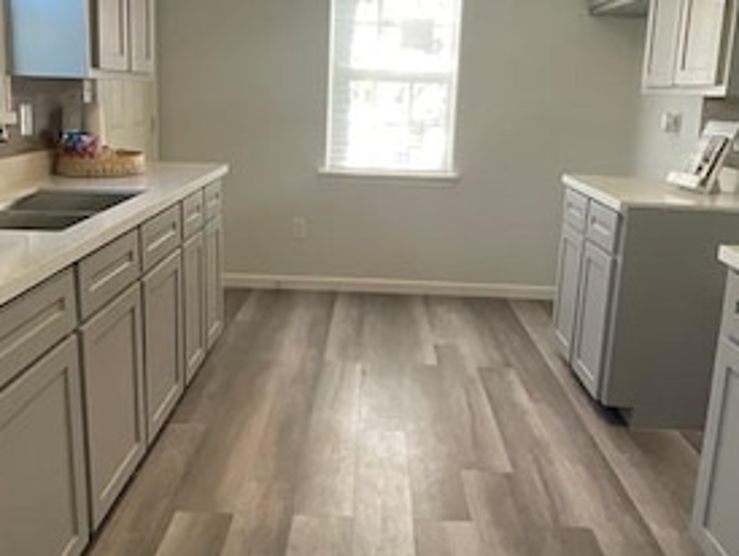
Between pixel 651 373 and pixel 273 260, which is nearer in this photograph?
pixel 651 373

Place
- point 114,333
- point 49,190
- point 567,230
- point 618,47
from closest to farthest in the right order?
point 114,333, point 49,190, point 567,230, point 618,47

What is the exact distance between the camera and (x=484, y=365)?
3.50 meters

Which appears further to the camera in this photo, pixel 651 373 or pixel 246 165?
pixel 246 165

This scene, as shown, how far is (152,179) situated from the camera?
2979 millimetres

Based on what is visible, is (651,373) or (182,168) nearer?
(651,373)

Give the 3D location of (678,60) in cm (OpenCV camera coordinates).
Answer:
(144, -103, 303)

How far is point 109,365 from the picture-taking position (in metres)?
2.06

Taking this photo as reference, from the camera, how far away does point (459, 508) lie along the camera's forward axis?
92.4 inches

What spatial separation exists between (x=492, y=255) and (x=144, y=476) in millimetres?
2786

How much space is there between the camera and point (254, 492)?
238 cm

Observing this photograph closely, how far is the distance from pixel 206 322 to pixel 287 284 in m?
1.27

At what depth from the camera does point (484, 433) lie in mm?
2849

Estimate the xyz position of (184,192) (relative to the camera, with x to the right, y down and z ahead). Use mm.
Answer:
(-782, -373, 2744)

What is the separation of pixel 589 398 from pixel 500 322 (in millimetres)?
1007

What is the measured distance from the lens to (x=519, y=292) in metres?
4.58

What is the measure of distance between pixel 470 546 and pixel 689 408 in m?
1.33

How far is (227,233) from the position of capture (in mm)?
4489

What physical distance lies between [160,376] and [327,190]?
6.94 feet

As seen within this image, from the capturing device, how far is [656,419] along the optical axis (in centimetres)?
294

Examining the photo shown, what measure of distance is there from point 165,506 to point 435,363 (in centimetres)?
163

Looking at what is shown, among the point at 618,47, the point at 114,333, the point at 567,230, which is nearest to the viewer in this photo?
the point at 114,333

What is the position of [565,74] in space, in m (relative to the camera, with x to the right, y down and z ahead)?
(1.26, -1.34, 4.18)
